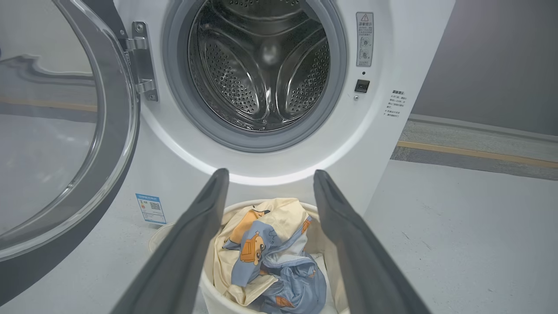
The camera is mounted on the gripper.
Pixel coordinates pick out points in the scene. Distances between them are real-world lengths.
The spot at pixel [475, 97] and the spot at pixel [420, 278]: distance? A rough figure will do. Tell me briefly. ~126 centimetres
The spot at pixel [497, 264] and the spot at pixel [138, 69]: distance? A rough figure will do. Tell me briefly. ~114 centimetres
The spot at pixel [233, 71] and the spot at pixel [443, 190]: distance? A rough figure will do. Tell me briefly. ~106 centimetres
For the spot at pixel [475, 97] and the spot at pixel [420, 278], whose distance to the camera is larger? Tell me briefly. The farther one is the spot at pixel [475, 97].
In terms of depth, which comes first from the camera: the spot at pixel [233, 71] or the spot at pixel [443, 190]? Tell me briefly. Pretty sure it's the spot at pixel [233, 71].
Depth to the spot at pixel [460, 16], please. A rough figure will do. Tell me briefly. The depth is 106 centimetres.
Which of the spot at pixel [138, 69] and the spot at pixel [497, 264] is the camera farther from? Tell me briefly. It would be the spot at pixel [497, 264].
